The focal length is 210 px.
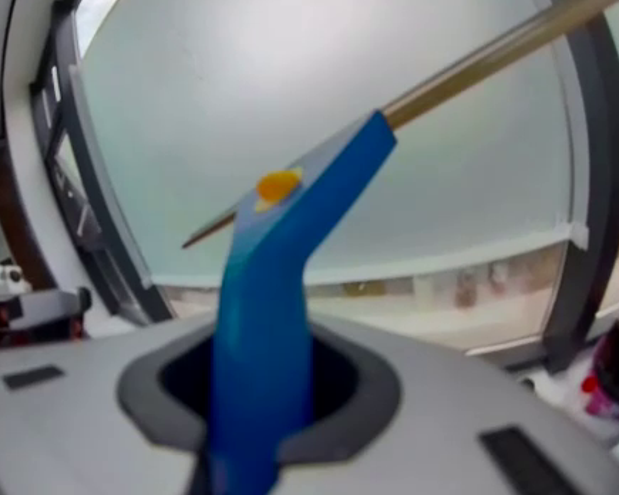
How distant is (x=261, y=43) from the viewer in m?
0.335

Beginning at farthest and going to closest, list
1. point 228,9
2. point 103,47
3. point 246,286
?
point 103,47, point 228,9, point 246,286

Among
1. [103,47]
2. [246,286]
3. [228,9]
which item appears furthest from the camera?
[103,47]

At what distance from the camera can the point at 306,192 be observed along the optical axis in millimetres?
76

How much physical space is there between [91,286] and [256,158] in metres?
1.881

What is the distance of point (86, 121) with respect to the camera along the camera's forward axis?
0.561 meters

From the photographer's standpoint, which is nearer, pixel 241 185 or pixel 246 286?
pixel 246 286

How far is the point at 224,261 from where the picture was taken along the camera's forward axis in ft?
2.291

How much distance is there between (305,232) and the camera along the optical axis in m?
0.078

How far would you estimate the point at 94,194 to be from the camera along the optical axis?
66.7 centimetres

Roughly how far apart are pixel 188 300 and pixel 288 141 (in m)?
1.157

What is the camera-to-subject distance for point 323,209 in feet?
0.259

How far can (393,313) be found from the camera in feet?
2.388

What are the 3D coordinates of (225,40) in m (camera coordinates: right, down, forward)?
(-0.178, -0.496, 0.339)

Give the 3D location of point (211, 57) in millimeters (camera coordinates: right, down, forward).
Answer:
(-226, -475, 366)

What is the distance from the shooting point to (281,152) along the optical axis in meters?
0.464

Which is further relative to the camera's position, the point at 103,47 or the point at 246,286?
the point at 103,47

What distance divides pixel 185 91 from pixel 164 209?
0.447 m

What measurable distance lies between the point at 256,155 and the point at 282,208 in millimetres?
468

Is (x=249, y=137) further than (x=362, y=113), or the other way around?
(x=249, y=137)

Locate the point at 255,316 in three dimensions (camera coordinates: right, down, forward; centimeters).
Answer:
(-1.7, 2.3, 6.9)

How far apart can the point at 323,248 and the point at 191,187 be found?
447 millimetres

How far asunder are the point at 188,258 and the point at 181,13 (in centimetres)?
85.1
